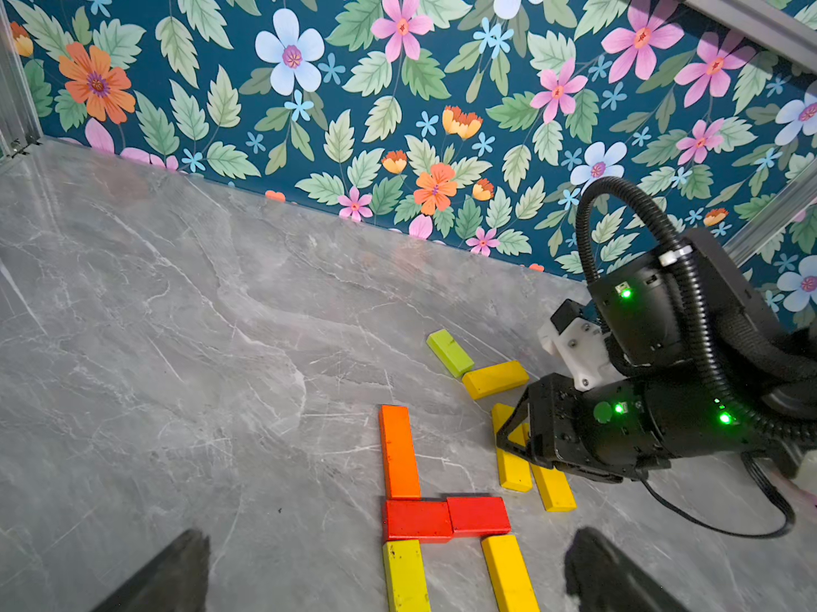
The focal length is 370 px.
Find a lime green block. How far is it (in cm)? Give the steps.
Position in the image: (442, 343)
Endpoints: (433, 332), (466, 371)
Apparent size = √((466 - 433)² + (371 - 332)²) = 51 px
Real size ≈ 6.2 cm
Depth = focal length · real size / apparent size = 370 · 6.2 / 51 = 45.0 cm
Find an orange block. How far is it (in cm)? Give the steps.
Position in the image: (398, 445)
Endpoints: (395, 406), (404, 497)
Apparent size = √((404 - 395)² + (497 - 406)²) = 91 px
Real size ≈ 8.5 cm
Depth = focal length · real size / apparent size = 370 · 8.5 / 91 = 34.6 cm
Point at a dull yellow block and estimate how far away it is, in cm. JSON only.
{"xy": [498, 378], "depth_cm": 46.4}
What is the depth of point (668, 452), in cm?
23.8
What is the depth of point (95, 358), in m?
0.337
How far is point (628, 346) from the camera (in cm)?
23.2
